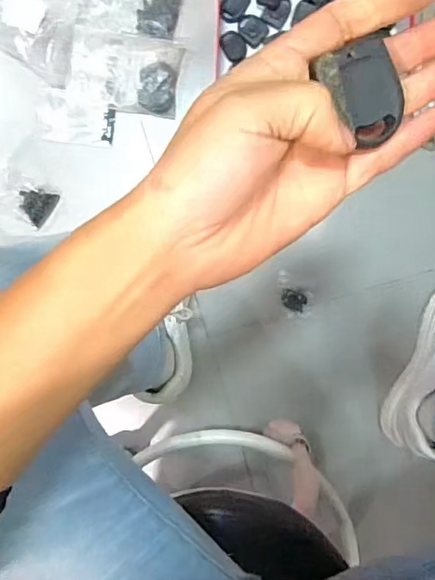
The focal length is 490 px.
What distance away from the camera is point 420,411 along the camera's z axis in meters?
0.575

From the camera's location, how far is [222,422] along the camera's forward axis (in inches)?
26.71

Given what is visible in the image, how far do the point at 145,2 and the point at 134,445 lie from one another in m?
0.584

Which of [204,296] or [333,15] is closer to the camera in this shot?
[333,15]

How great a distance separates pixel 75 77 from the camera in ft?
2.081

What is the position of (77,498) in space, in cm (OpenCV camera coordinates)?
(-8.2, 12.2, 28.8)

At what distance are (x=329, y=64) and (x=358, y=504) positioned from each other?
62.7 cm

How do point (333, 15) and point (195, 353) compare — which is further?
point (195, 353)

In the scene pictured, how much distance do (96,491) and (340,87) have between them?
259 mm

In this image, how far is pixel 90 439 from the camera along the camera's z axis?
298 millimetres

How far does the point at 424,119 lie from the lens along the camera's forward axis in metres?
0.198

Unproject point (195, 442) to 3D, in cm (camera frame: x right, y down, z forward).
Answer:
(-2.6, 18.1, 58.6)

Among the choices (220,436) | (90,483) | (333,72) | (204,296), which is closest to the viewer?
(333,72)

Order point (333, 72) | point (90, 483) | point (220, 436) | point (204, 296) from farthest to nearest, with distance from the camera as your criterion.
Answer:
point (204, 296)
point (220, 436)
point (90, 483)
point (333, 72)

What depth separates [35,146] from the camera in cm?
63.4

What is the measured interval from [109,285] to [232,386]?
523 mm

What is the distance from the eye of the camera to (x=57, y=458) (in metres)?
0.278

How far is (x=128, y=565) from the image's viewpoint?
31.6 centimetres

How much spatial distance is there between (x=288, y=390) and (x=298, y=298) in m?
0.132

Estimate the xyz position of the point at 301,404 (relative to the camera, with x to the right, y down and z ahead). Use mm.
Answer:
(117, 159, 689)

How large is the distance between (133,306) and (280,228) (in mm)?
66

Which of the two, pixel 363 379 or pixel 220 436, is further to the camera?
pixel 363 379

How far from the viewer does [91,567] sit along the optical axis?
0.296m
